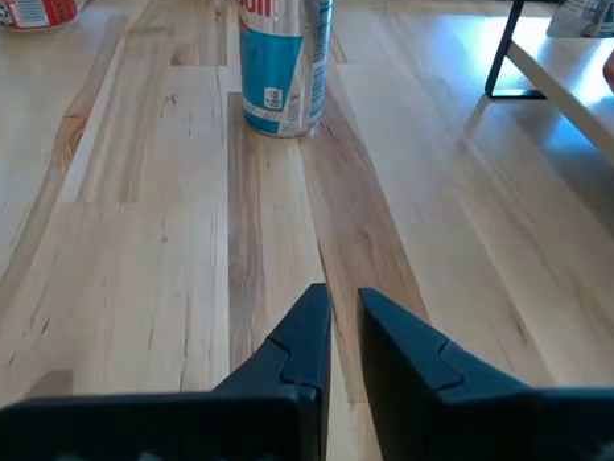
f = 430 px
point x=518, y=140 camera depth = 29.7 centimeters
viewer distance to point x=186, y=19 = 39.7 centimeters
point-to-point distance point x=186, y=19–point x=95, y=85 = 13.7 centimeters
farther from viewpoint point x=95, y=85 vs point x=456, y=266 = Point x=95, y=85
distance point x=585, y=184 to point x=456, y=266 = 12.5 centimeters
